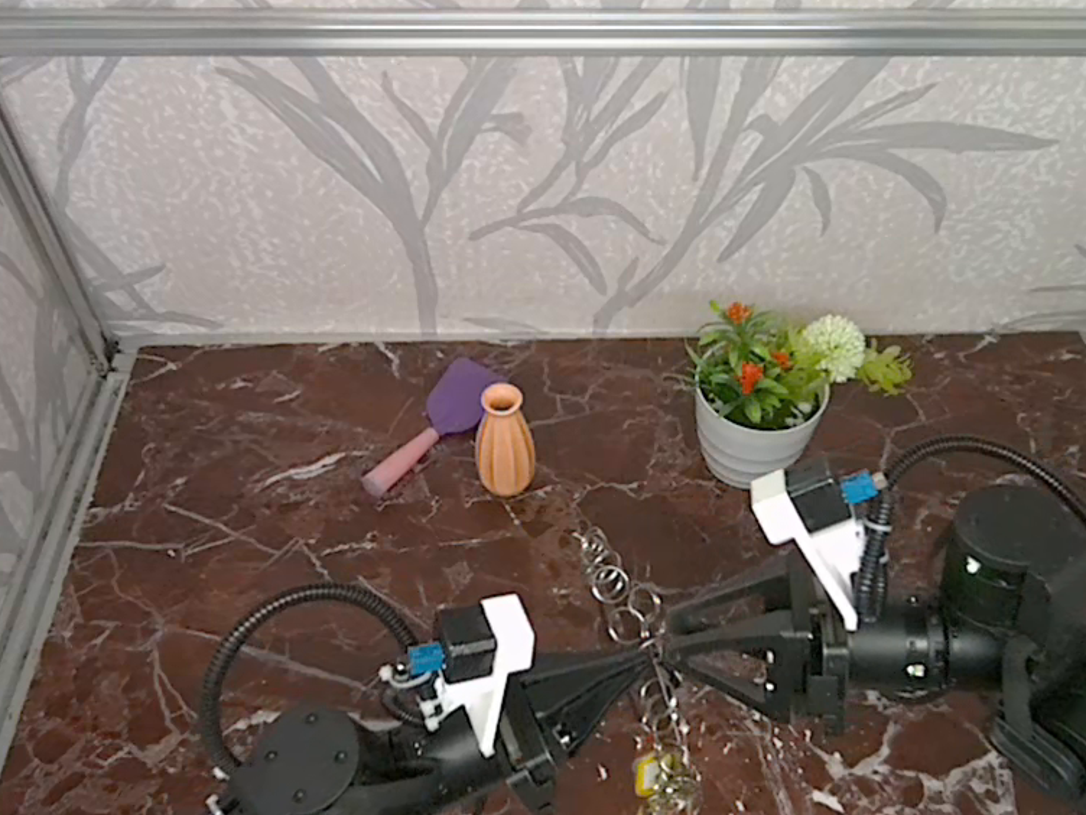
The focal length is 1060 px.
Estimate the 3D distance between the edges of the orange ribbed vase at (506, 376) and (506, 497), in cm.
12.7
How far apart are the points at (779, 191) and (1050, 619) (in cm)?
69.4
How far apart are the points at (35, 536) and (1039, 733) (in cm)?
98.9
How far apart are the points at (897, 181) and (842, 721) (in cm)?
72.0
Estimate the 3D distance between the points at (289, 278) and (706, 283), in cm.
47.6
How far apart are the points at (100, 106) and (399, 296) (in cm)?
36.4
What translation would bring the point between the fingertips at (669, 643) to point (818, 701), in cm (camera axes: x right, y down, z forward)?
7.6, 2.2, -4.8
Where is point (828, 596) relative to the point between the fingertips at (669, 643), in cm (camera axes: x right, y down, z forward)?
8.1, -3.5, -4.8
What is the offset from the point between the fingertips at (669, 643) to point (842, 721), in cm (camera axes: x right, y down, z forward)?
8.9, 3.3, -4.9
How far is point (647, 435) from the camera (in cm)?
114.8
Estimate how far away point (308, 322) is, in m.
1.257
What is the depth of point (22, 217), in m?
1.086
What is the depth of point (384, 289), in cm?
121.6
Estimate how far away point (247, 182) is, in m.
1.108
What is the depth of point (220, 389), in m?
1.193
